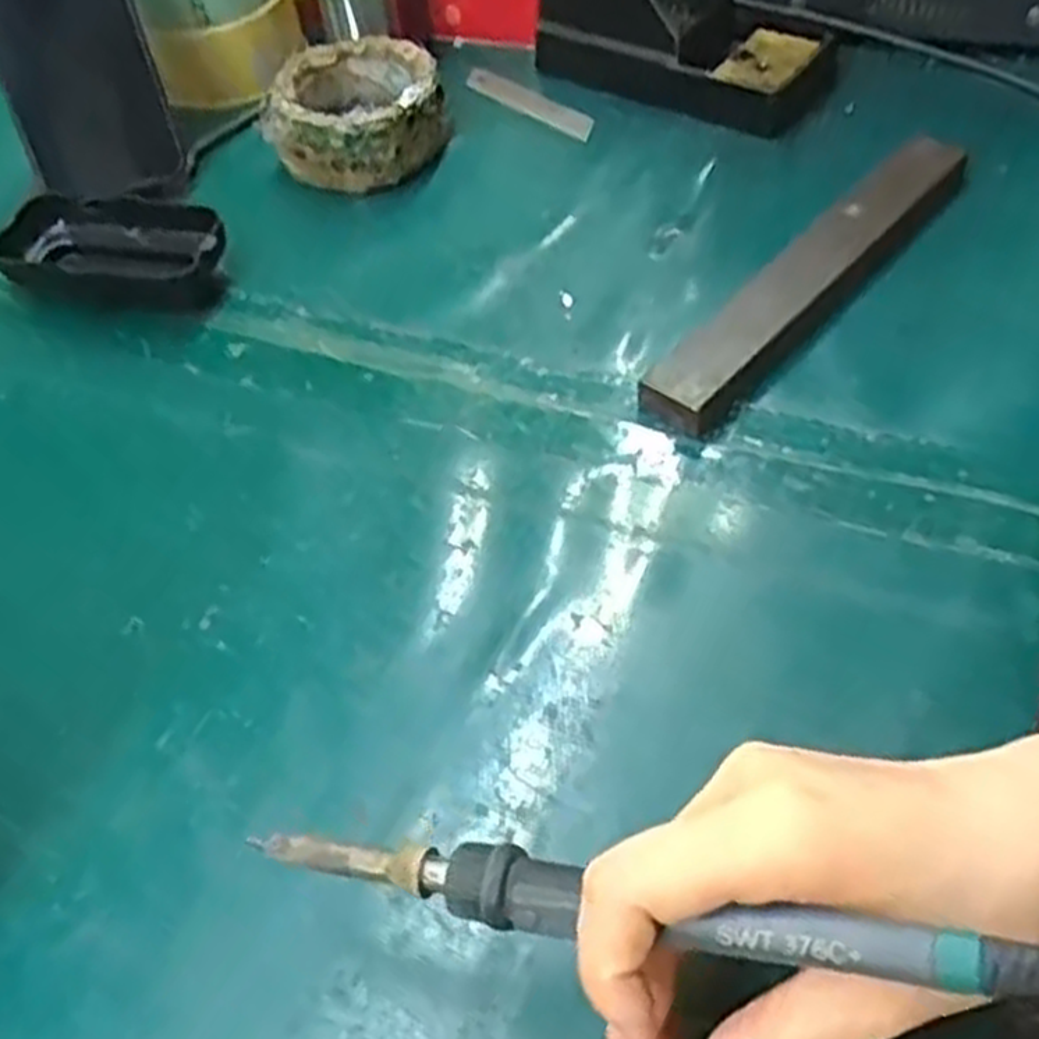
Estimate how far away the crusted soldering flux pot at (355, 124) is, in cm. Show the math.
Edges: (260, 117), (449, 118)
True span ≈ 9.9 cm
Apparent span = √((449 − 260)² + (118 − 117)²) = 189 px
Focal length ≈ 1080 px
Depth = focal length × true span / apparent span = 1080 × 9.9 / 189 = 56.6 cm
